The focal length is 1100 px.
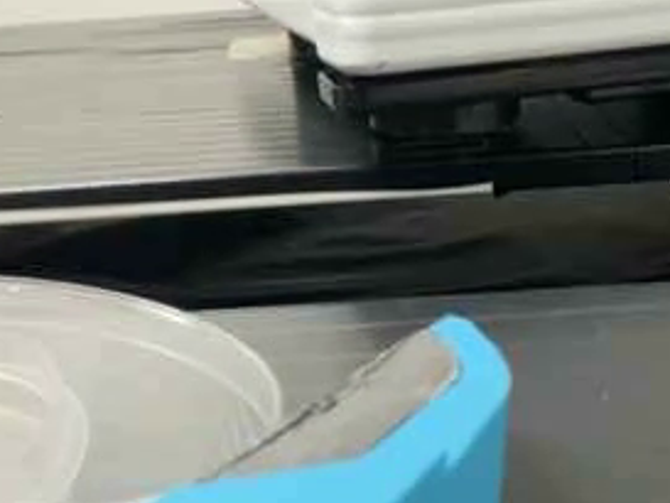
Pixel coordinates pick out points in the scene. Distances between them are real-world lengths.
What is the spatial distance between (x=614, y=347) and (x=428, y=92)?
139 mm

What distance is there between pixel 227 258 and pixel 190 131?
29.3 centimetres

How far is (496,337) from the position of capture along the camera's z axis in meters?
0.23

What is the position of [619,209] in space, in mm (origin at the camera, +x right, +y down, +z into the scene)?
(199, -29, 765)

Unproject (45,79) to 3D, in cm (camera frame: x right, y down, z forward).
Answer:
(-16.4, -9.7, 63.1)

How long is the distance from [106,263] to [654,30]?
1.627 ft

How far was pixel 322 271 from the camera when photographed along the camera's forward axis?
735 millimetres

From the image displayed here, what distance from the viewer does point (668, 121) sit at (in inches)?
15.86

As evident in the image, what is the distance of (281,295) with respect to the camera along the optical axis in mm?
705

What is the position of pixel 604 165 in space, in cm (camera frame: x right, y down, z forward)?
(9.4, -3.0, 38.1)

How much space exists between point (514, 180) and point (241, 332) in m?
0.17

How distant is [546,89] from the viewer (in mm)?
346

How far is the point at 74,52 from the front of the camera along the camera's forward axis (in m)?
0.74

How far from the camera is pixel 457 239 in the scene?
0.76 metres

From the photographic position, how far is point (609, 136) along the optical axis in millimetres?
392

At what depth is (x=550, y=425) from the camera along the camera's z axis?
19.5cm
